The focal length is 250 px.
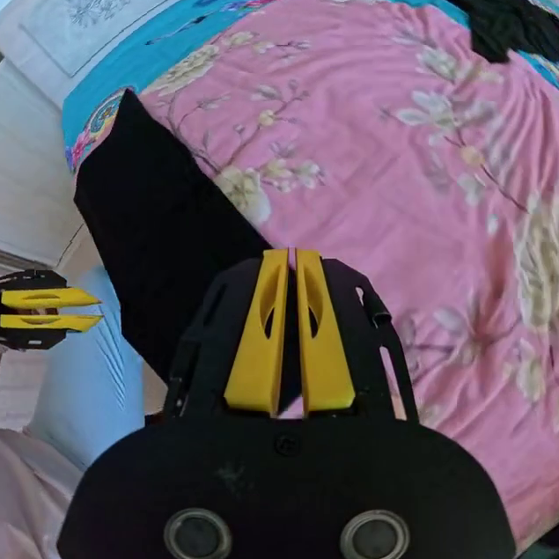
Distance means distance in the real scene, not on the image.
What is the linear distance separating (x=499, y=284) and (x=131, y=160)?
0.595 m

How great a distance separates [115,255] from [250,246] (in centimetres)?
23.8

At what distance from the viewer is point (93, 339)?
0.371 meters

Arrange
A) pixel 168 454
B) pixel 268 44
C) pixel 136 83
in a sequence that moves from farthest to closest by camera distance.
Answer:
pixel 136 83
pixel 268 44
pixel 168 454

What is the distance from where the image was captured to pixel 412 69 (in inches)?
11.17

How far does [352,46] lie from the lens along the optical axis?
30.9 centimetres

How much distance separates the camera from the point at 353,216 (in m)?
0.277

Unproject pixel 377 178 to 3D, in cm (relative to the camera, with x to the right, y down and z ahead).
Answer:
(12.3, -12.6, 27.7)

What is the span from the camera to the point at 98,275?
441 mm

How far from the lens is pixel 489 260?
0.233m

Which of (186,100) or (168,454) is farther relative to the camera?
(186,100)

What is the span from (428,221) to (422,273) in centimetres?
6.5

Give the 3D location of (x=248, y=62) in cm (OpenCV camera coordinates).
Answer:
(-6.6, -41.9, 36.2)

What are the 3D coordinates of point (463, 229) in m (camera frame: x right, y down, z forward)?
(0.226, -0.056, 0.246)

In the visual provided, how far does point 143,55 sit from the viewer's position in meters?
0.511

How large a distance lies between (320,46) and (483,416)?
2.062 feet

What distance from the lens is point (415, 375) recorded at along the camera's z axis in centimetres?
23.5

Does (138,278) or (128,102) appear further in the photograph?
(128,102)

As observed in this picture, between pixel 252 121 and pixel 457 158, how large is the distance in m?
0.306

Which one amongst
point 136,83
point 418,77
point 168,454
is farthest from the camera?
point 136,83

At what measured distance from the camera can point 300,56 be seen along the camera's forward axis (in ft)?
1.084

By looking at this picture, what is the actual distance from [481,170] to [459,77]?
0.206 m

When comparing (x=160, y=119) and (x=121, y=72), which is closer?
(x=160, y=119)
